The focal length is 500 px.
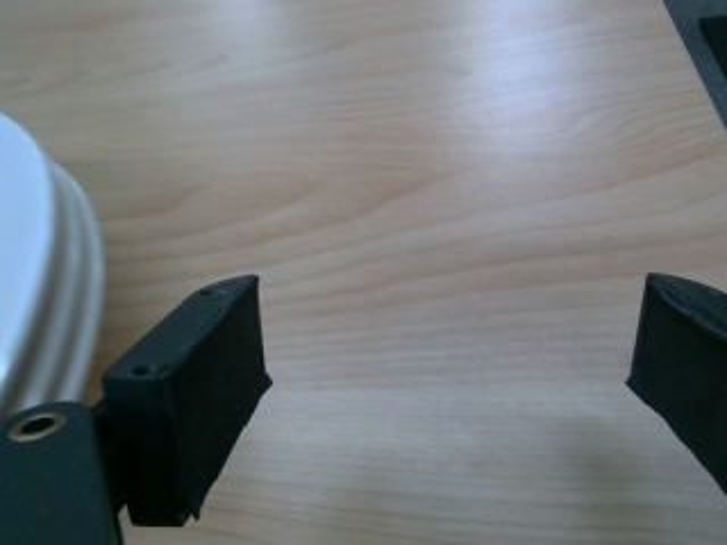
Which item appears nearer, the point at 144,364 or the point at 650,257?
the point at 144,364

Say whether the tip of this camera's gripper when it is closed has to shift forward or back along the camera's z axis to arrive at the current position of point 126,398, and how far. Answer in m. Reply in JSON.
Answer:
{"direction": "back", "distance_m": 0.046}

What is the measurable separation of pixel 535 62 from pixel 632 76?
4.1 cm

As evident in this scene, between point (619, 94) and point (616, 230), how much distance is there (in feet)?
0.232

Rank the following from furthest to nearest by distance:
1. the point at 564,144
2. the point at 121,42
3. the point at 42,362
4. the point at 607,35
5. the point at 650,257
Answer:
the point at 121,42 > the point at 607,35 > the point at 564,144 > the point at 650,257 > the point at 42,362

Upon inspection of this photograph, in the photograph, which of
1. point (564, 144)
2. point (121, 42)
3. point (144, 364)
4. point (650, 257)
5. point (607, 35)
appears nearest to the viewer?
point (144, 364)

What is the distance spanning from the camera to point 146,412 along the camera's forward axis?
0.214 feet

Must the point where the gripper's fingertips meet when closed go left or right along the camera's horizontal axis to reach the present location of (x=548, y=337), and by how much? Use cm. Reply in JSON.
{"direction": "right", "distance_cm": 3.4}

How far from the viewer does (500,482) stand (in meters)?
0.118

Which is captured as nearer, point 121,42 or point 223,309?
point 223,309

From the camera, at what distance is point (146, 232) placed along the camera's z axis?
0.645ft

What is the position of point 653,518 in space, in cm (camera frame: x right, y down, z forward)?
(6.6, 5.6, 10.6)

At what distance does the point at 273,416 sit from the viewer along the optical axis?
14.1 cm

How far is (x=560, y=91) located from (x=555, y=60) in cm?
2.3

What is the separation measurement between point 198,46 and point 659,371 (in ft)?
0.911

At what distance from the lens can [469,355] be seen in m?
0.139

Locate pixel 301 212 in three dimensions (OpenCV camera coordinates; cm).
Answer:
(-2.3, -2.2, 18.5)

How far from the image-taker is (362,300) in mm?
157

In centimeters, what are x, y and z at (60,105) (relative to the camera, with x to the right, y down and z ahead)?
(-15.5, -8.6, 26.7)

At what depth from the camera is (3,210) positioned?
0.142 m

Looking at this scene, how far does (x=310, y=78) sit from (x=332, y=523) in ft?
0.630

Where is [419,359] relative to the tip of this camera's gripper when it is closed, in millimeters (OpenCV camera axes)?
(-3, 19, 30)

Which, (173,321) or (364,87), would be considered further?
(364,87)

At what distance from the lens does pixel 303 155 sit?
204mm

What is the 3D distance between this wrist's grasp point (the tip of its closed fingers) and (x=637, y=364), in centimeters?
4.1

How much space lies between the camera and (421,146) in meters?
0.193

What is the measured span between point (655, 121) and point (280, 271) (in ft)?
0.487
